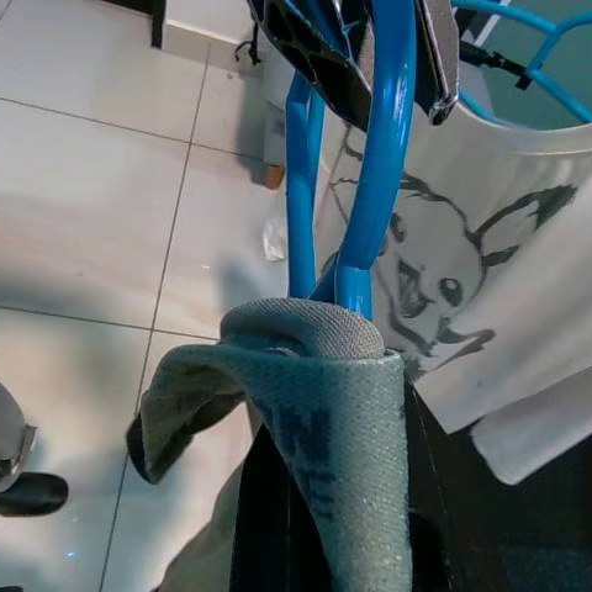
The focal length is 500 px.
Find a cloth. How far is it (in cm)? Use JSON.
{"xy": [534, 276], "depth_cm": 38.0}
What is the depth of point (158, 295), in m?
1.093
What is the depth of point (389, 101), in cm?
8.8
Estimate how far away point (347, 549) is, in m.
0.059
